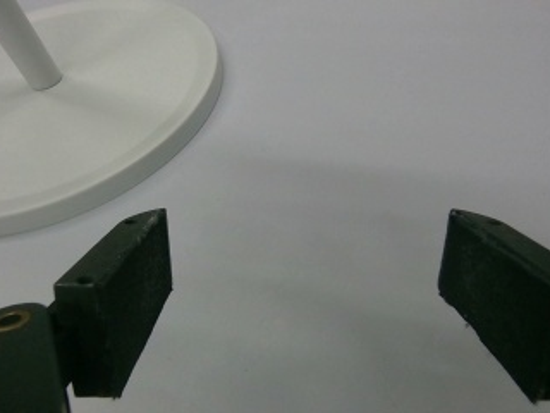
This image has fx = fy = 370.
Seen from the camera, of the surface at (363,308) and the surface at (212,226) the further one is the surface at (212,226).
Of the surface at (346,30) and the surface at (366,353), the one farther from the camera is the surface at (346,30).
The actual distance between the surface at (427,61) and the surface at (183,312) is close to 7 inches.
The z-distance from the camera to the surface at (183,312) is 5 inches.
Of the surface at (452,350) and the surface at (427,61), the shallower in depth is the surface at (452,350).
The actual distance between the surface at (363,308) and the surface at (212,226) is close to 3 inches.
From the surface at (366,353) to the surface at (346,30) it is 8 inches.
